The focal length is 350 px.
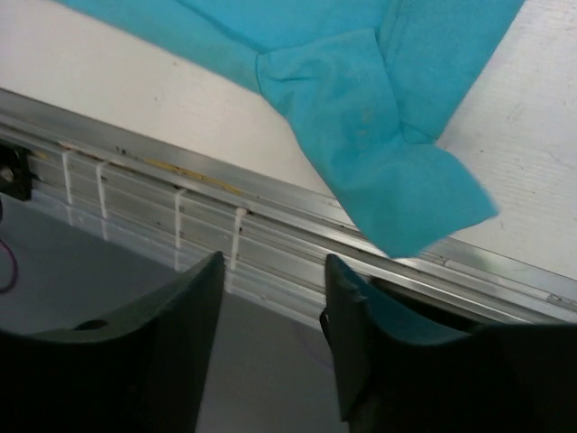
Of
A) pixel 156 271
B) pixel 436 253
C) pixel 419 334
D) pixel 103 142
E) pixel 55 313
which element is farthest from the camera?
pixel 55 313

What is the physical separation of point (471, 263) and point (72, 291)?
1.603ft

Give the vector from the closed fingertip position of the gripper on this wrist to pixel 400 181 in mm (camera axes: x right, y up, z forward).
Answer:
(83, 44, 92)

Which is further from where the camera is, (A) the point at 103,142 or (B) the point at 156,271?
(B) the point at 156,271

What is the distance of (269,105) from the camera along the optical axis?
10.67 inches

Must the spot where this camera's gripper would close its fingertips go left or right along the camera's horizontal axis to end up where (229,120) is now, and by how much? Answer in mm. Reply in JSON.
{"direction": "left", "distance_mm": 42}

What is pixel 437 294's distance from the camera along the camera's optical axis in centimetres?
28.3

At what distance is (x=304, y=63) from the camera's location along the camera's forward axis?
0.241m

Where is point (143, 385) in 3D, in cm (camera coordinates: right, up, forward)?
(-2.7, -3.1, 6.6)

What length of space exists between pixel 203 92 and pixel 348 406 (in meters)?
0.263

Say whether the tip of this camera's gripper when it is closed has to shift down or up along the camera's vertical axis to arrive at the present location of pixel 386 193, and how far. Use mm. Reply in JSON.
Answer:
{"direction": "up", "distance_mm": 36}

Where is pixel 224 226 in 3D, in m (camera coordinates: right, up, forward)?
(-0.062, -0.005, 0.341)

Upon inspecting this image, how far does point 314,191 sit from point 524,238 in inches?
6.05

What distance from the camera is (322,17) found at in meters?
0.232

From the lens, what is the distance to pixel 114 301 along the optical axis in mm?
456

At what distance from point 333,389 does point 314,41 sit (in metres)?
0.330

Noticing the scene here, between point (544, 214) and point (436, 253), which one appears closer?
point (544, 214)

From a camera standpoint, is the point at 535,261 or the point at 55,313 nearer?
the point at 535,261

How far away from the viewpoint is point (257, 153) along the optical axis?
292 mm

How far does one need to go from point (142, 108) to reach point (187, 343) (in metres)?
0.281

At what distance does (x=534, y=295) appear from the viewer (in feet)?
0.838

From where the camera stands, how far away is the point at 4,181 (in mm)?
427

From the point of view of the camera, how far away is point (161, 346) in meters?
0.075

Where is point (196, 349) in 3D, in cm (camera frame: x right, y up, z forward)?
(-2.7, -3.8, 10.4)

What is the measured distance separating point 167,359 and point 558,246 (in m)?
0.261

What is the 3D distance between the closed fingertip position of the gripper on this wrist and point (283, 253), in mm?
178

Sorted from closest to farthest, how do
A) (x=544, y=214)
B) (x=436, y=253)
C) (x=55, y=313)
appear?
(x=544, y=214) < (x=436, y=253) < (x=55, y=313)
